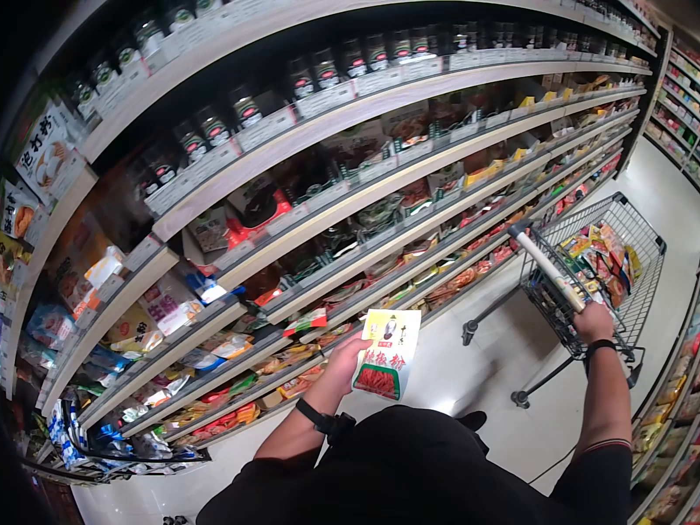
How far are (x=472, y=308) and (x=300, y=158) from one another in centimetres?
134.1

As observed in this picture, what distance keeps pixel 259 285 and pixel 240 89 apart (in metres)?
0.504

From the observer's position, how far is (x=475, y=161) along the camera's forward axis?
2.417ft

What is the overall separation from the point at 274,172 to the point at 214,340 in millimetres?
510

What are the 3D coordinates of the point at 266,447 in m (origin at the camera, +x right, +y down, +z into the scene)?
(-0.156, 0.315, 0.367)

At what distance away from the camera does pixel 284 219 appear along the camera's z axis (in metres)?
0.540

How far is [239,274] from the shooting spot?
55.2 centimetres

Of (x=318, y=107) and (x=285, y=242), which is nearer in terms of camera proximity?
(x=318, y=107)

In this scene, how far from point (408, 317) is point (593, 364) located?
0.370 m

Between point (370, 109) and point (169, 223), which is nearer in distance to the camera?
point (169, 223)

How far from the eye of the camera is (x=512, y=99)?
597 mm

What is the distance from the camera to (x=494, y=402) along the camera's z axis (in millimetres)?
1173

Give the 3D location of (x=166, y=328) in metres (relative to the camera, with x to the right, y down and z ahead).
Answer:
(-0.502, 0.170, 0.586)

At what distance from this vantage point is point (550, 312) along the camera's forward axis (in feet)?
2.852

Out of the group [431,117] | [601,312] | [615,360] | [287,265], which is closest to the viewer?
[615,360]

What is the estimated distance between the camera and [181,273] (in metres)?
0.572

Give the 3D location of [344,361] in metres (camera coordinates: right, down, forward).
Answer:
(-0.011, 0.165, 0.430)

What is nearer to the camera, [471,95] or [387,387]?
[387,387]

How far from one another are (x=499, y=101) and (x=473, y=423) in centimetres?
149.6

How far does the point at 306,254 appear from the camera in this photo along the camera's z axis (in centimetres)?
72.3

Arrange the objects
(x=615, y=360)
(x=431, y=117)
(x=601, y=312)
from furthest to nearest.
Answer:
(x=431, y=117) > (x=601, y=312) > (x=615, y=360)

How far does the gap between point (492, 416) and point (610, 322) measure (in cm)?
108.5

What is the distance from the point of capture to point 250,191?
0.547 meters
